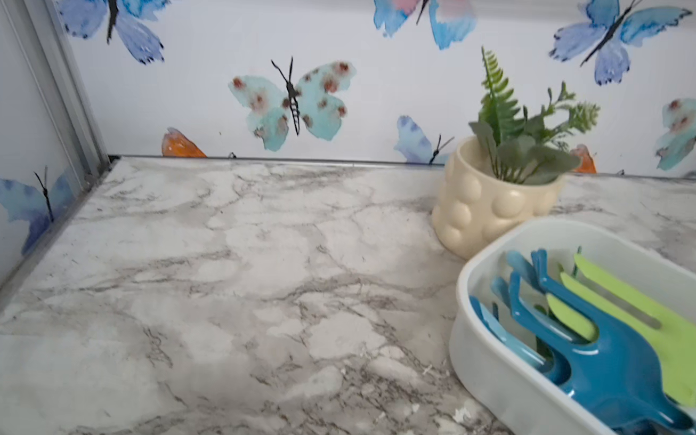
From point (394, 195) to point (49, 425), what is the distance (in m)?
0.355

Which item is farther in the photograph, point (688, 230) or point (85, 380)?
point (688, 230)

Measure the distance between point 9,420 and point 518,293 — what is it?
0.327 metres

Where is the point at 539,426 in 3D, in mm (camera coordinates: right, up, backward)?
(105, -110, -200)

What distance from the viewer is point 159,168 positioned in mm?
421

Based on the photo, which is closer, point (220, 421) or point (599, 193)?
point (220, 421)

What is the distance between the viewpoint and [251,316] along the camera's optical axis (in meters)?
0.270

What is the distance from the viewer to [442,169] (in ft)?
1.574

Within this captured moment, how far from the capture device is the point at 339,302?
0.951 ft

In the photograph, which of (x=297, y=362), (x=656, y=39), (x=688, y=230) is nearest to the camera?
(x=297, y=362)

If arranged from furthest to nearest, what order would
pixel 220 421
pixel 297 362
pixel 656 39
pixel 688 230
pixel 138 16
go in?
pixel 656 39 → pixel 688 230 → pixel 138 16 → pixel 297 362 → pixel 220 421

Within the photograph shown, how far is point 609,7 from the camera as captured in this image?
1.467ft

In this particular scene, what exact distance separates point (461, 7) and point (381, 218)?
0.240 metres

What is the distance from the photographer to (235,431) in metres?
0.202

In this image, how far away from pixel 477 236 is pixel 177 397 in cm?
26.9

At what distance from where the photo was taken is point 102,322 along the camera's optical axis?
249 millimetres

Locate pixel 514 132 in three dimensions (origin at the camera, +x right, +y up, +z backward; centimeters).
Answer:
(14.6, 6.9, -34.7)

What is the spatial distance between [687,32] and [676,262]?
26.1 centimetres

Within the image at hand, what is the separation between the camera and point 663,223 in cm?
43.6

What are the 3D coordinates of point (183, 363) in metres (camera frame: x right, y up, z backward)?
(-0.115, -0.096, -0.232)

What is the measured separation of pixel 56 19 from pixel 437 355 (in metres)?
0.492

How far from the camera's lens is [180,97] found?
17.30 inches
